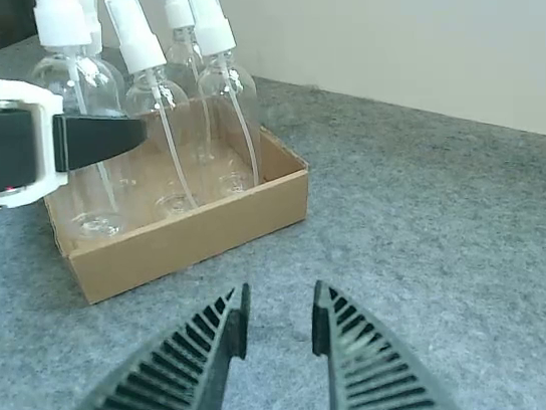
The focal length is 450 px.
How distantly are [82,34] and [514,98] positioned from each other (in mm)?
354

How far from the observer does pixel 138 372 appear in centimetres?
9.2

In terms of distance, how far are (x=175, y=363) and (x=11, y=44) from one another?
0.699m

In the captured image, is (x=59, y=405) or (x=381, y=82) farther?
(x=381, y=82)

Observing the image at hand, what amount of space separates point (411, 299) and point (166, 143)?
177 mm

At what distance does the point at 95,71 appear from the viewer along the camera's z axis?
0.225 meters

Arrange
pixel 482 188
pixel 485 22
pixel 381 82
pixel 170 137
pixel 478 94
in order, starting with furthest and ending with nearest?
pixel 381 82 → pixel 478 94 → pixel 485 22 → pixel 482 188 → pixel 170 137

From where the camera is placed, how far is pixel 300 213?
31.0cm

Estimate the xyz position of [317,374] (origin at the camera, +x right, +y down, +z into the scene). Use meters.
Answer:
(0.022, 0.084, 0.224)

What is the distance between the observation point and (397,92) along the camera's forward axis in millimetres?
452

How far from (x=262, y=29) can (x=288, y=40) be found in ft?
0.109

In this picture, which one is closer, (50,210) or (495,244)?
(50,210)

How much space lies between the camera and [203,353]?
0.335 ft

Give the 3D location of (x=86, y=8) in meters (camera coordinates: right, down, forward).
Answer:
(-0.110, -0.116, 0.272)

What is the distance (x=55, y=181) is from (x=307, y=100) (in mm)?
319

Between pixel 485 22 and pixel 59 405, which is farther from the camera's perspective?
pixel 485 22

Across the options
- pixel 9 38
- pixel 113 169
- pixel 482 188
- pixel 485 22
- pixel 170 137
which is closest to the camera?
pixel 113 169

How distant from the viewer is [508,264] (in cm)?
27.7

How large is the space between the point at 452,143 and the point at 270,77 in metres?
0.224

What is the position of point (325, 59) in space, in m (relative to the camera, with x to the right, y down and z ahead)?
(0.055, -0.151, 0.472)

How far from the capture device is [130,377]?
9.2 centimetres

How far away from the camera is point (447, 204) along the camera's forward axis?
32.7 centimetres

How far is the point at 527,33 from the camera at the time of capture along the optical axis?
0.367 metres
